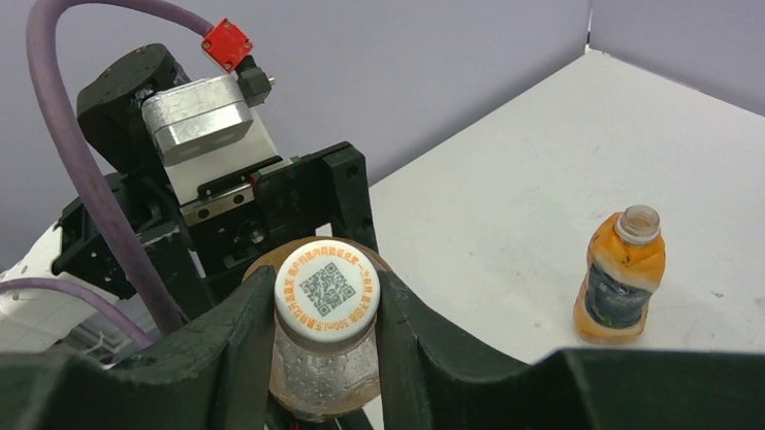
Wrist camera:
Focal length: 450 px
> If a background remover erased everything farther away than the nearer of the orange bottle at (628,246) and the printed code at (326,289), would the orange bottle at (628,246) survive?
no
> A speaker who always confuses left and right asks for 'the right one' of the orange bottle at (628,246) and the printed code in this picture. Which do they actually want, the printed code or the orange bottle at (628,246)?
the printed code
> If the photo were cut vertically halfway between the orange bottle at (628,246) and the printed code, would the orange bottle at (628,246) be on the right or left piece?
right
